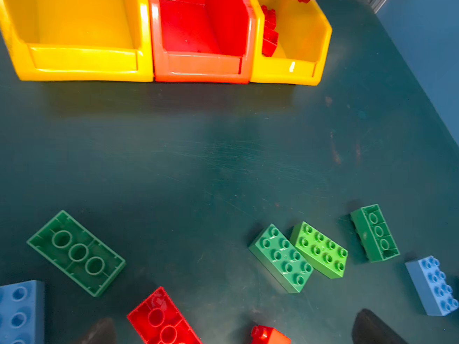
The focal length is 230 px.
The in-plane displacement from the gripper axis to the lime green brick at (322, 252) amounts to 10.6 centimetres to the right and 8.9 centimetres down.
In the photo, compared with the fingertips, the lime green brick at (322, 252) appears higher.
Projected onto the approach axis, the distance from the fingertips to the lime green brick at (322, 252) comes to 14.0 centimetres.
